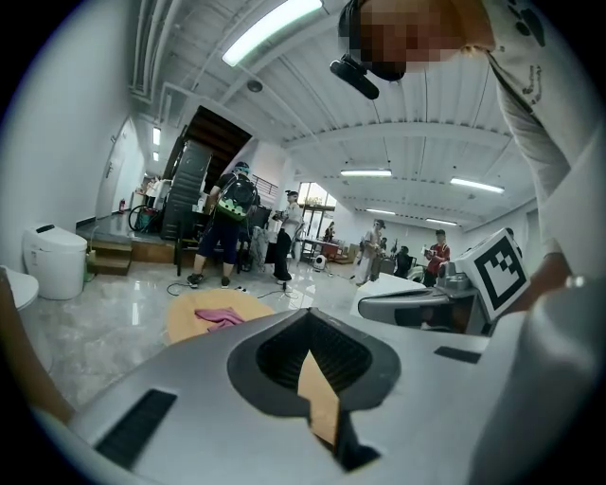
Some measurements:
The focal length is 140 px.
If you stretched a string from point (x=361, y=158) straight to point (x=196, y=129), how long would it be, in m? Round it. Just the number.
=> 3.5
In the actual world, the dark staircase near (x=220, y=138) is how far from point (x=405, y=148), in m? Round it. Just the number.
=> 3.7
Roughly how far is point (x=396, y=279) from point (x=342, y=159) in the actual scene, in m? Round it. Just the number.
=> 2.9
